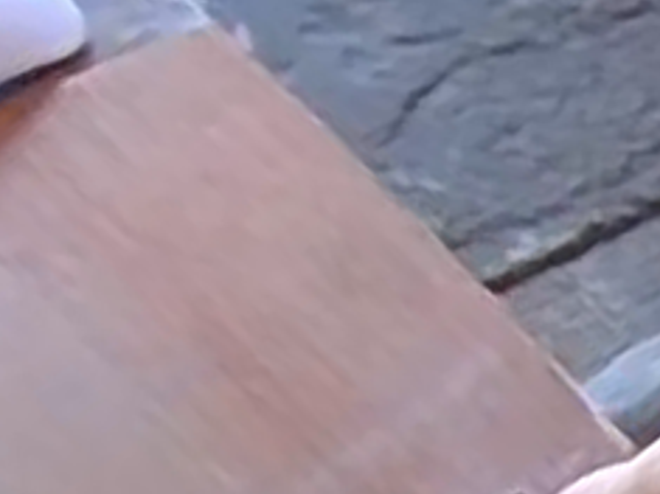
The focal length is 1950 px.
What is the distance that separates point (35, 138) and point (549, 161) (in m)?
1.16

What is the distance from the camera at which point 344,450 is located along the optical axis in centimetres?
45.6

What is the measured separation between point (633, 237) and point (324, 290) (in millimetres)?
1117

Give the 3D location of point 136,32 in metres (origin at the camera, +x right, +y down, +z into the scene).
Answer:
(-0.056, -0.062, 0.562)

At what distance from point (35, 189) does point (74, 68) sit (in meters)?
0.05

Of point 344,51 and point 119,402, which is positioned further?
point 344,51

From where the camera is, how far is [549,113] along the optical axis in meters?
1.69

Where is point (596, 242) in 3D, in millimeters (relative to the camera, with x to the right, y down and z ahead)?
(207, -4, 1575)

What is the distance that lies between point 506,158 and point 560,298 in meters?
0.17

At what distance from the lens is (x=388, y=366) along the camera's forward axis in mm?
471

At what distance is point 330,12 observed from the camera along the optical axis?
1.74 meters

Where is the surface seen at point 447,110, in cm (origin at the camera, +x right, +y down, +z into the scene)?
(10.0, -11.7, 169.1)

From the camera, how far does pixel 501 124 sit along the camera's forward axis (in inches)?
66.28

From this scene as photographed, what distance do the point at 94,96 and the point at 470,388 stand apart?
13.8 centimetres

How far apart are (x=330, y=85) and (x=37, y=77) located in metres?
1.15

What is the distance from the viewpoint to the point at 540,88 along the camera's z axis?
5.629 feet

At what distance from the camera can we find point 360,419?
1.515 feet

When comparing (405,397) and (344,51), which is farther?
(344,51)

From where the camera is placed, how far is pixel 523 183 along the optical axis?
1.63m

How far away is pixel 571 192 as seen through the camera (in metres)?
1.62
